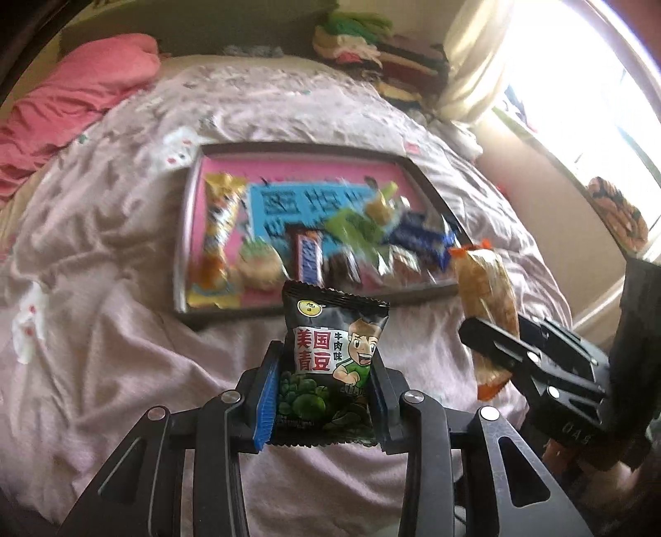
Seen from the camera, the surface at (x=373, y=339) lies at a depth of 0.108 m.
The camera sees the surface at (x=245, y=314) at a depth of 0.165 m.
Seen from the camera, of the surface at (x=300, y=220) and the surface at (x=127, y=401) the further one is the surface at (x=300, y=220).
Looking through the camera, the surface at (x=353, y=253) is about 0.210 m away.
The distance from the camera to the surface at (x=369, y=73) exceeds that to the surface at (x=128, y=412) by 1.058 m.
